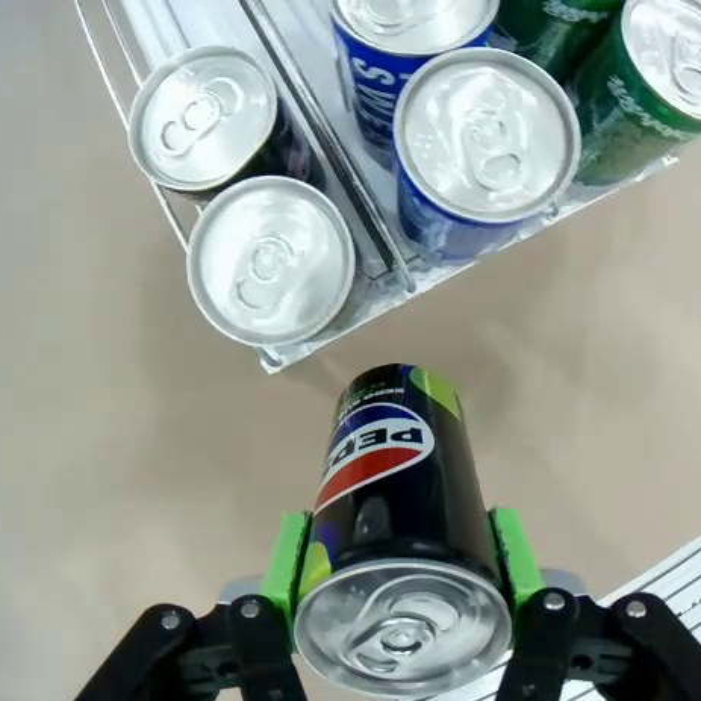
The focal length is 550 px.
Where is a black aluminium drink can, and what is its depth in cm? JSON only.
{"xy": [403, 612], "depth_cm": 10.6}
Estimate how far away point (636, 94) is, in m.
0.149
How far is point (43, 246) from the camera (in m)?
0.281
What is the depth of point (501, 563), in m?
0.122
